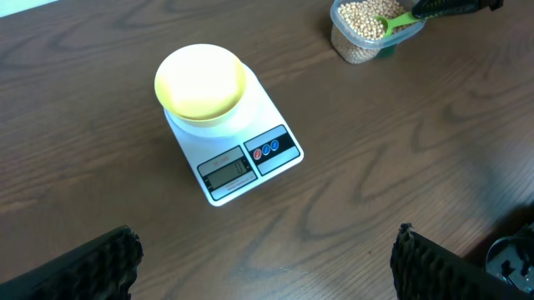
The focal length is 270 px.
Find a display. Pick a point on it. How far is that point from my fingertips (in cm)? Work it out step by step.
Where the fingertips would meet: pixel (266, 246), depth ~ 9.5 cm
Display: pixel (232, 171), depth ~ 37.5 cm
Ahead = object depth - fingertip depth = 37.5 - 9.5 = 28.0 cm
Right of the fingertips ~ -5.0 cm
Down from the fingertips ~ -0.5 cm
Straight-line distance = sqrt(ahead**2 + right**2 + down**2) = sqrt(28.0**2 + (-5.0)**2 + (-0.5)**2) = 28.4 cm
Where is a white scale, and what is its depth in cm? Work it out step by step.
Location: (239, 151)
Edge pixels: (188, 161), (277, 110)
Span in pixels = sqrt((277 - 188)**2 + (161 - 110)**2) = 103 px
Physical span ~ 15.0 cm
Depth = focal length * physical span / span in pixels = 270 * 15.0 / 103 = 39.3 cm
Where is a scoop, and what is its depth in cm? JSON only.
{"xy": [405, 19], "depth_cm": 43.5}
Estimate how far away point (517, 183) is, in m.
0.427
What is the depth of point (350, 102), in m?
0.458
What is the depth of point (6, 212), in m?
0.346
